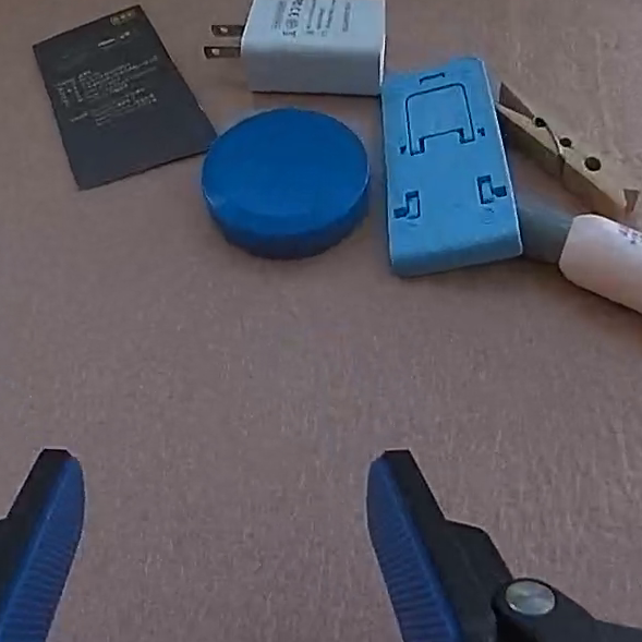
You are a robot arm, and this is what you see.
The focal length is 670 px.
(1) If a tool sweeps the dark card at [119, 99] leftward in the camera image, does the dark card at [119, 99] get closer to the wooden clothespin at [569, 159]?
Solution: no
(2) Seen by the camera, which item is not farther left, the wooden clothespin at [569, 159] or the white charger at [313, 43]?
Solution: the wooden clothespin
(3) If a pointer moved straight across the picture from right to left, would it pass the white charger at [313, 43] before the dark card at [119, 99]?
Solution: yes
